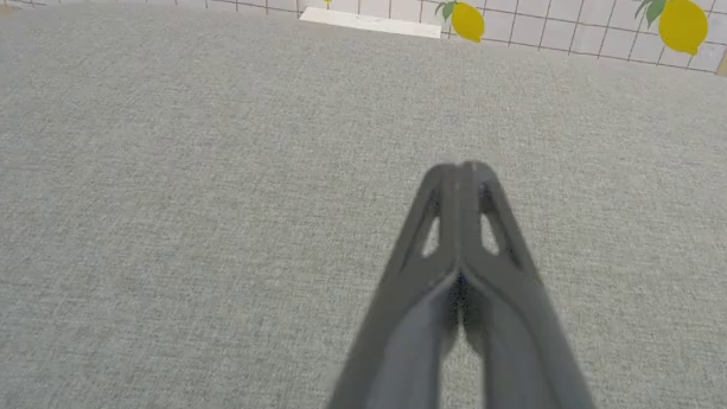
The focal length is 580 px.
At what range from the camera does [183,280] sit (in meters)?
0.22

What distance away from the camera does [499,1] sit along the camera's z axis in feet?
2.75

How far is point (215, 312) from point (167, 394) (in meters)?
0.03

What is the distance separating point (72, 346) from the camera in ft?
0.67

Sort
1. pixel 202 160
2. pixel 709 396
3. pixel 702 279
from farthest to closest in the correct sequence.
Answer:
pixel 202 160 → pixel 702 279 → pixel 709 396

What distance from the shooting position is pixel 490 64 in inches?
14.29

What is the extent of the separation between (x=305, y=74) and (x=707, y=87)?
263 mm

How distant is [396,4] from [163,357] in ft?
2.52

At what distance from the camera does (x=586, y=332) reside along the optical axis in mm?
204

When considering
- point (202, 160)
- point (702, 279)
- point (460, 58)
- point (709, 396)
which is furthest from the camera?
point (460, 58)

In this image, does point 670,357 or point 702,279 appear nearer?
point 670,357

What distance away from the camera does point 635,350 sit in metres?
0.20

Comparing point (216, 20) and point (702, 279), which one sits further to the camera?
point (216, 20)

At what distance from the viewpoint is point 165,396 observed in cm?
19.0

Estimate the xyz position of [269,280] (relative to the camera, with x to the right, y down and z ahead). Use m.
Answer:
(-0.034, 0.027, 0.221)

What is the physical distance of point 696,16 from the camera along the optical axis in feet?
2.60

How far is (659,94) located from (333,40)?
216mm

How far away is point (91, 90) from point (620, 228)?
27.7 centimetres

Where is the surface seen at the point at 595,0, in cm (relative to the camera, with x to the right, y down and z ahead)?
(34.6, -30.6, 80.8)

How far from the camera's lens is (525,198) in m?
0.26

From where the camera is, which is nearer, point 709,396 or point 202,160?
point 709,396

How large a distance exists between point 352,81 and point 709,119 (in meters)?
0.21

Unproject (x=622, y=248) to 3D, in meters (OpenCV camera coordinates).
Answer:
(0.107, 0.018, 0.233)
